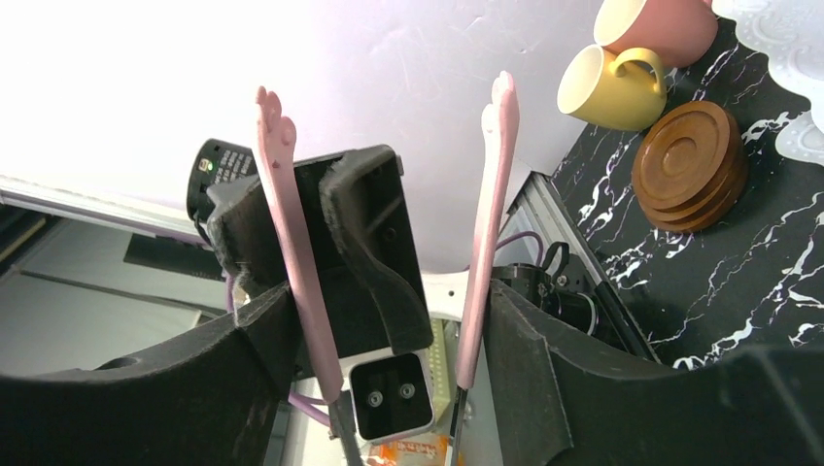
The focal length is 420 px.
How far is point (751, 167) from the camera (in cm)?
37.1
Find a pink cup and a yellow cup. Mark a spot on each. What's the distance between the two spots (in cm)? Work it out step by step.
Pink cup: pixel (670, 26), depth: about 42.4 cm
Yellow cup: pixel (610, 92), depth: about 46.0 cm
Difference across the image: about 7.1 cm
Depth difference = 46.0 - 42.4 = 3.6 cm
Straight-line distance = sqrt(difference across the image^2 + depth difference^2) = sqrt(7.1^2 + 3.6^2) = 8.0 cm
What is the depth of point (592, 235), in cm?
55.6
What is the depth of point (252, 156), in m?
0.27
